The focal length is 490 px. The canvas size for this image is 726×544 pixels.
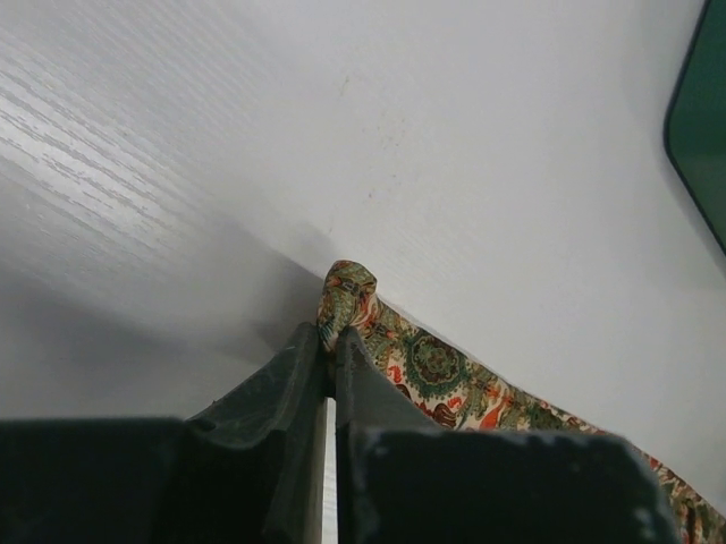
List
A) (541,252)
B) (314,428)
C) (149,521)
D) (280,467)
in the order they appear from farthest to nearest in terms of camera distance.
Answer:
(541,252), (314,428), (280,467), (149,521)

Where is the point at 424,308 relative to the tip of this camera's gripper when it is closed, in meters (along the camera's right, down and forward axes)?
(0.035, -0.003, 0.058)

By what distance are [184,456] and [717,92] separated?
37.2 cm

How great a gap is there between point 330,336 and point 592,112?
21.9 centimetres

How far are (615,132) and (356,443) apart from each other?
0.308 meters

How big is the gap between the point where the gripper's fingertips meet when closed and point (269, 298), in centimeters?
2.6

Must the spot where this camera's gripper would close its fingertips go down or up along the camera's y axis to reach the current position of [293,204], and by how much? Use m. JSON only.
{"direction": "up", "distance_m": 0.040}

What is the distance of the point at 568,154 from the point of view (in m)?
0.261

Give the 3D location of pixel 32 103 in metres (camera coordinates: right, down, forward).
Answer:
(-0.079, -0.040, 0.114)

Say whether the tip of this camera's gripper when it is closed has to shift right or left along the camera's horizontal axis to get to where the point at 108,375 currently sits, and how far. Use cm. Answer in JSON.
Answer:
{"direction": "left", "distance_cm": 6.1}

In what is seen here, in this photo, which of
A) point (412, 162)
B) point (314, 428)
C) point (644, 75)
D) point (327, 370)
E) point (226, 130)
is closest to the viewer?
point (314, 428)

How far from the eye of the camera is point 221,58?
0.141 metres

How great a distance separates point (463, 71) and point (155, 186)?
134mm

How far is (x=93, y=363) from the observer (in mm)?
129

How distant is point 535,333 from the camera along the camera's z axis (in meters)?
0.262

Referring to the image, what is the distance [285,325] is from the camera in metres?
0.166

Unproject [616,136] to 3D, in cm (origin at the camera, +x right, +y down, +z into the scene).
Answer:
(14.7, -7.9, 28.9)

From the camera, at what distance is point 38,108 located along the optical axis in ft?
0.377

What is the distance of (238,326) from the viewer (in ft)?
0.507

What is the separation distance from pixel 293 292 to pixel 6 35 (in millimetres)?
101

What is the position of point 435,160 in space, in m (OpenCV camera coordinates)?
(0.029, -0.045, 0.200)

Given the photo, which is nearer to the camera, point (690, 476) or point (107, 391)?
point (107, 391)

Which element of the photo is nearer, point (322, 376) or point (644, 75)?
point (322, 376)

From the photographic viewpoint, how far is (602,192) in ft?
0.942

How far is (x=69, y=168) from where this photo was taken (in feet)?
0.396

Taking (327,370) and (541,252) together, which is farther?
(541,252)
